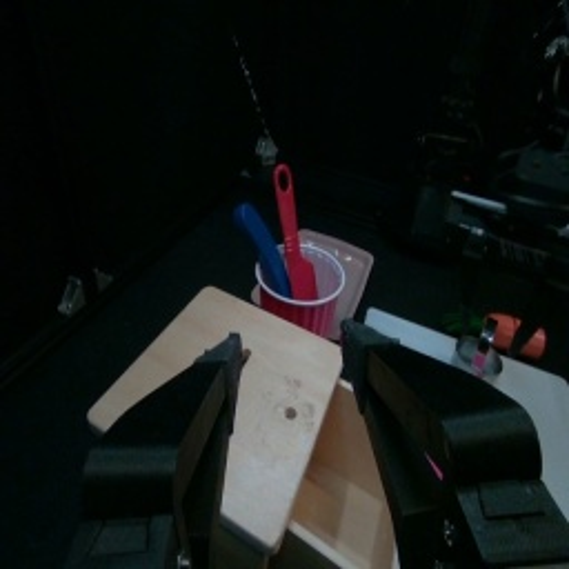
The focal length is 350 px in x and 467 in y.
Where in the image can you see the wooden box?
[234,425]

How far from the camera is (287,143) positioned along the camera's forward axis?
99.1cm

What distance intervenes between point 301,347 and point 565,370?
475mm

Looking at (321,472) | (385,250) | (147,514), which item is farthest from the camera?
(385,250)

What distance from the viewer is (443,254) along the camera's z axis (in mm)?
724

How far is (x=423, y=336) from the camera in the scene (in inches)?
21.69

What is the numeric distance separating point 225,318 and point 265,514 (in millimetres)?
149

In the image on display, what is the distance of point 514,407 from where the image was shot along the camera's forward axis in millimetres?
77

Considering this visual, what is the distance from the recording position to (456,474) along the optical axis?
7.2 cm

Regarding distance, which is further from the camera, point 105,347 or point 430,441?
point 105,347

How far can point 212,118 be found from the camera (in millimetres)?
734

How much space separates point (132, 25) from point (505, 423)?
0.593 m

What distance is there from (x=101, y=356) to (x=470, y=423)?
0.479m

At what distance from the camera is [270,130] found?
988mm

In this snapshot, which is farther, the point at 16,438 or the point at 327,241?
the point at 327,241

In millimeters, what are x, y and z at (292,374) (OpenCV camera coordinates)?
(7, 56, 295)

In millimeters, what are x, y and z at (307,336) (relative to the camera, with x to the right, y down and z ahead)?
(22, 36, 327)

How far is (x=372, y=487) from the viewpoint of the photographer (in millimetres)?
354
